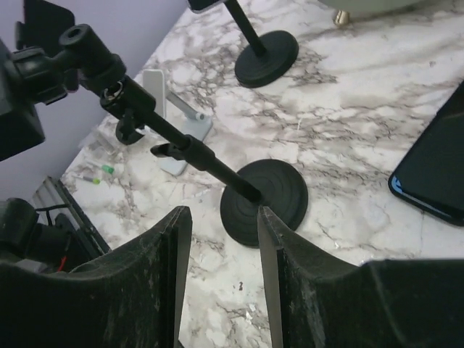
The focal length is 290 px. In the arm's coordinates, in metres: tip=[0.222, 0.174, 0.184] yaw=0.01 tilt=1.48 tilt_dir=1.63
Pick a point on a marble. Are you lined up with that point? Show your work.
Marble: pixel (366, 83)
Where the gripper would land if it went straight down: (320, 283)
Error right in the image ~ 0.102 m
Error up in the image ~ 0.223 m
Image right, in the arm's axes = (cos(yaw), sin(yaw)) = (cos(0.01), sin(0.01)) = (1.000, 0.010)
Image up, in the arm's axes = (-sin(yaw), cos(yaw)) = (-0.010, 1.000)
Move = error right * image right + error up * image up = 0.102 * (1.000, 0.010) + 0.223 * (-0.010, 1.000) = (0.100, 0.224) m
Goal = tip + move = (0.222, 0.174) + (0.100, 0.224) = (0.322, 0.398) m
Length of the move = sqrt(0.100**2 + 0.224**2) = 0.245 m
Lined up (within 0.02 m)? 0.245 >= 0.02, so no
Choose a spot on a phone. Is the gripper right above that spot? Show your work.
Phone: pixel (428, 179)
Where the gripper would land if it went straight down: (320, 283)
Error right in the image ~ 0.117 m
Error up in the image ~ 0.072 m
Image right, in the arm's axes = (cos(yaw), sin(yaw)) = (cos(0.01), sin(0.01)) = (1.000, 0.010)
Image up, in the arm's axes = (-sin(yaw), cos(yaw)) = (-0.010, 1.000)
Move = error right * image right + error up * image up = 0.117 * (1.000, 0.010) + 0.072 * (-0.010, 1.000) = (0.116, 0.073) m
Goal = tip + move = (0.222, 0.174) + (0.116, 0.073) = (0.338, 0.247) m
Length of the move = sqrt(0.116**2 + 0.073**2) = 0.137 m
Lined up (within 0.02 m)? 0.137 >= 0.02, so no
